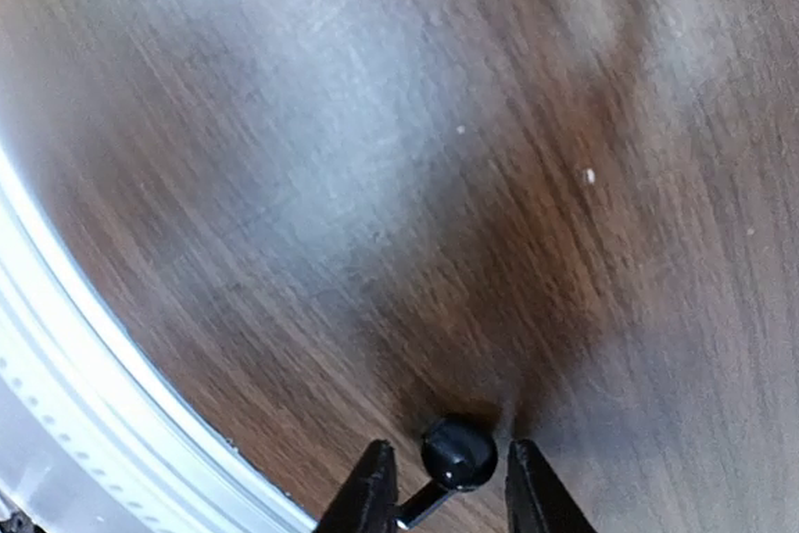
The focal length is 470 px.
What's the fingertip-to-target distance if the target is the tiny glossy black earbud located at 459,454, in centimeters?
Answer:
0.7 cm
